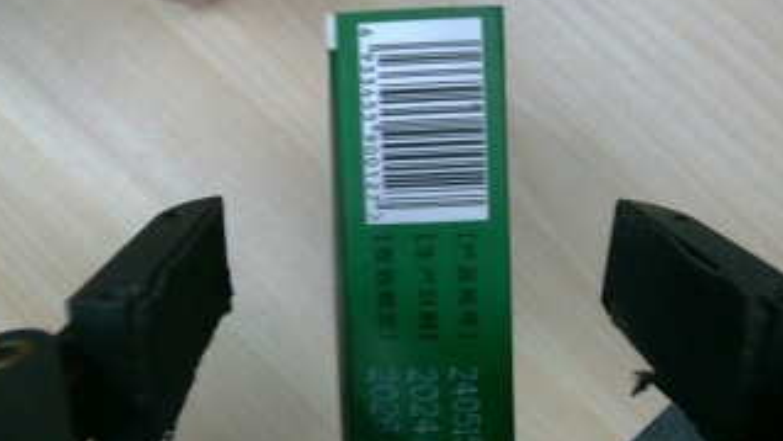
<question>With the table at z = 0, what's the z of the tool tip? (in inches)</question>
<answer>4.5</answer>
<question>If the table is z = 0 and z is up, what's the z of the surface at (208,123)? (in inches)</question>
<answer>0.0</answer>
